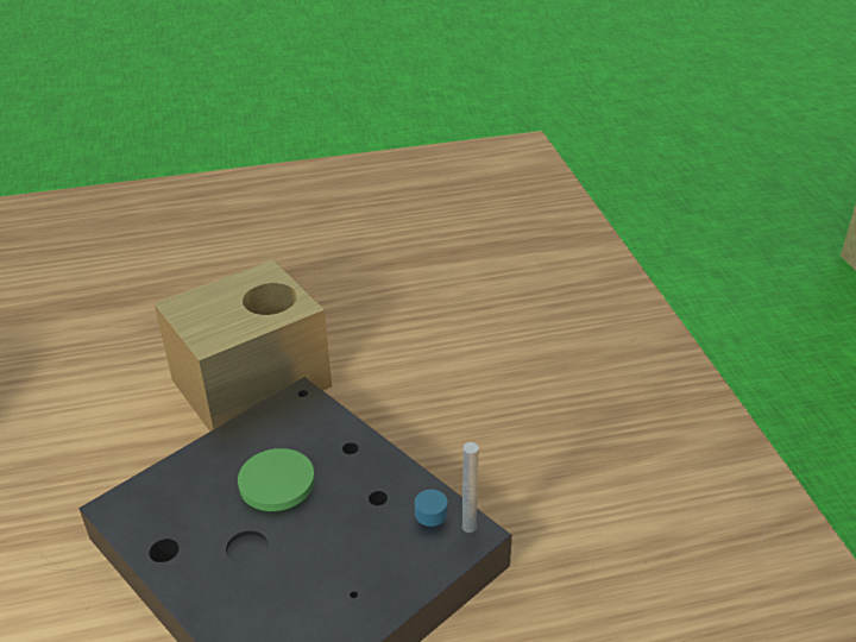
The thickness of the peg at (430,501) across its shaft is 2 centimetres.
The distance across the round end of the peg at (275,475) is 5 centimetres.
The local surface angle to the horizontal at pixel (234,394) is 90°.
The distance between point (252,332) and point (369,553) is 18 centimetres.
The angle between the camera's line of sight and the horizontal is 38°.
